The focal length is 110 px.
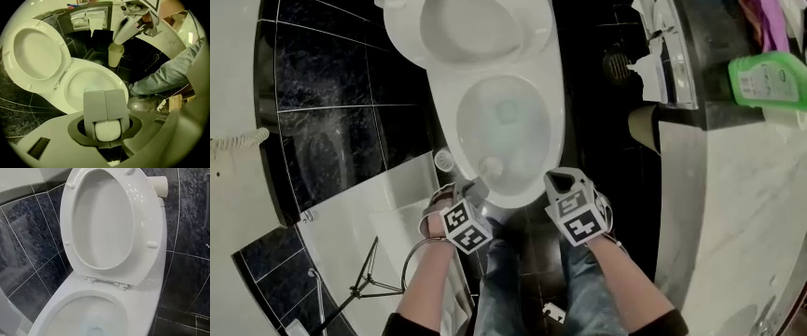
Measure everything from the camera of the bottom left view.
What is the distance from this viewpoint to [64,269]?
80.1cm

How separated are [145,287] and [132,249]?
0.179 m

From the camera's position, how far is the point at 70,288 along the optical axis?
445 mm

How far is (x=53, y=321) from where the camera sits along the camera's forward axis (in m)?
0.336

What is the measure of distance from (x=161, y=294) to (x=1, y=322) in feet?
2.689

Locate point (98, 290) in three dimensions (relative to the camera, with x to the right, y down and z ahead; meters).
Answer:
(-0.023, 0.152, 0.425)

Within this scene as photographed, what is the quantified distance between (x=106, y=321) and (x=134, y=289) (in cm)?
20.3

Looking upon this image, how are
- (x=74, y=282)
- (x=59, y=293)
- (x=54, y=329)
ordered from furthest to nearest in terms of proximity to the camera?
(x=74, y=282) > (x=59, y=293) > (x=54, y=329)

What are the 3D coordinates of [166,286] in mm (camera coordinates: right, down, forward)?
(393, 188, 660)

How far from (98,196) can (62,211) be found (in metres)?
0.140

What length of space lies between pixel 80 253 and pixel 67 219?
132 mm

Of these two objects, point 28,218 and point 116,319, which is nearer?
point 116,319

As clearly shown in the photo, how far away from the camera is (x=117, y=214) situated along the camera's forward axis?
1.229 ft

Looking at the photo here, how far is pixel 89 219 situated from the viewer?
42.0 cm

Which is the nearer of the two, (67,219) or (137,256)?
(137,256)

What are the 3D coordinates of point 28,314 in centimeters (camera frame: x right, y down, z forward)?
(-44.6, 34.8, 46.8)

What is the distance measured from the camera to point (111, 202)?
0.373 metres

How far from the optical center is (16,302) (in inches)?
16.09

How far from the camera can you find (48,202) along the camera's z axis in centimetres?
66.3

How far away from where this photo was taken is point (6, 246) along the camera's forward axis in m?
0.404

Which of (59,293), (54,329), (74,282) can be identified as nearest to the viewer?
(54,329)

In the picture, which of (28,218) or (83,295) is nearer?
(83,295)

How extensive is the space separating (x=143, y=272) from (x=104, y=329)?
1.068 ft
